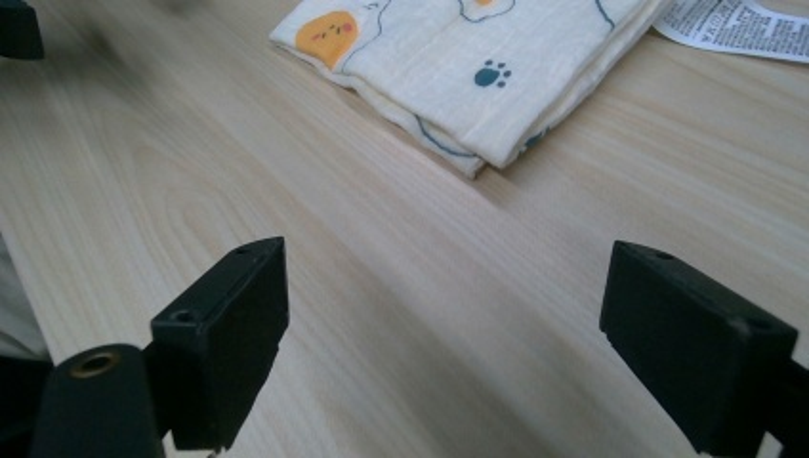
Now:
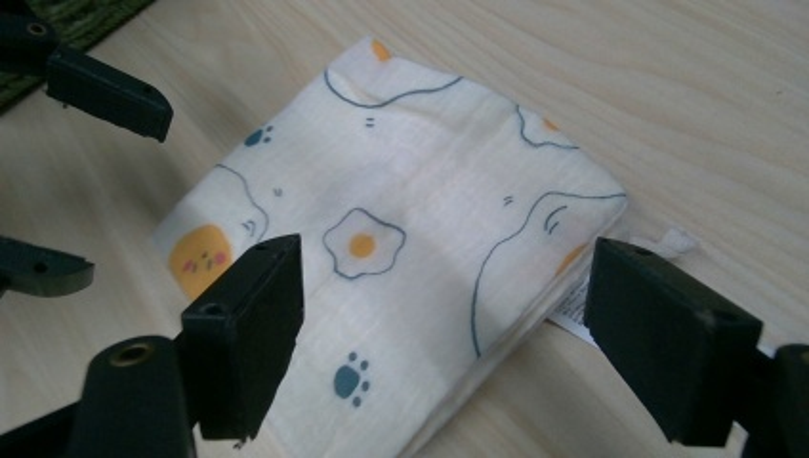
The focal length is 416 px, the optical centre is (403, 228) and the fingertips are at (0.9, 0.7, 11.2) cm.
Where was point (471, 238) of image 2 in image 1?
out of view
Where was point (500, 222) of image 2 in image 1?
out of view
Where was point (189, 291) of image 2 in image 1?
[322, 50]
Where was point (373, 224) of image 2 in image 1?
out of view
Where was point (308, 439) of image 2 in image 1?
[459, 113]
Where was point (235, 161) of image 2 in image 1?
out of view
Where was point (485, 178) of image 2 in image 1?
out of view
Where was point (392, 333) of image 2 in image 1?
[523, 40]
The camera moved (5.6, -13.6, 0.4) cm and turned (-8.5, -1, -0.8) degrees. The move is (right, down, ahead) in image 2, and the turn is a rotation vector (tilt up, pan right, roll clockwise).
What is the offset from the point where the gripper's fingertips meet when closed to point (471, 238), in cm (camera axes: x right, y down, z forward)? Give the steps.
Match in image 1: out of view, so can't triangulate
Depth by eye ≈ 15.4 cm
Right of the camera = (x - centre x) * depth / focal length = (471 - 403) * 15.4 / 416 = 2.5 cm
Down from the camera = (y - centre y) * depth / focal length = (238 - 228) * 15.4 / 416 = 0.4 cm
From the fingertips = (right, down, depth) - fingertips = (2.5, 0.4, 15.4) - (0.9, 0.7, 11.2) = (1.6, -0.3, 4.2) cm
Between the fingers? no
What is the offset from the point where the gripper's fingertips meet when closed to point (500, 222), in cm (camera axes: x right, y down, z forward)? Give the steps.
Match in image 1: out of view, so can't triangulate
Depth by eye ≈ 15.3 cm
Right of the camera = (x - centre x) * depth / focal length = (500 - 403) * 15.3 / 416 = 3.6 cm
Down from the camera = (y - centre y) * depth / focal length = (222 - 228) * 15.3 / 416 = -0.2 cm
From the fingertips = (right, down, depth) - fingertips = (3.6, -0.2, 15.3) - (0.9, 0.7, 11.2) = (2.7, -0.9, 4.1) cm
Between the fingers? no
